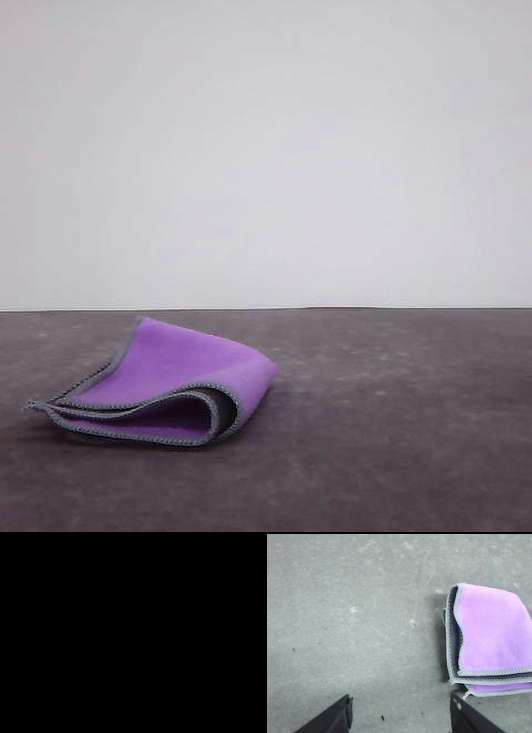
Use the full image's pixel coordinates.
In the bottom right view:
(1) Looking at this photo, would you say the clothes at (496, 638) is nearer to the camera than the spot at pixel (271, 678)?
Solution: no
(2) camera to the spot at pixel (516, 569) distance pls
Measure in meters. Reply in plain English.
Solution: The spot at pixel (516, 569) appears at a camera distance of 0.398 m.
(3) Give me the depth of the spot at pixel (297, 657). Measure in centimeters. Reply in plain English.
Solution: The z-distance from the camera to the spot at pixel (297, 657) is 27.2 cm.
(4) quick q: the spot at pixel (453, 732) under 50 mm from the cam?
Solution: no
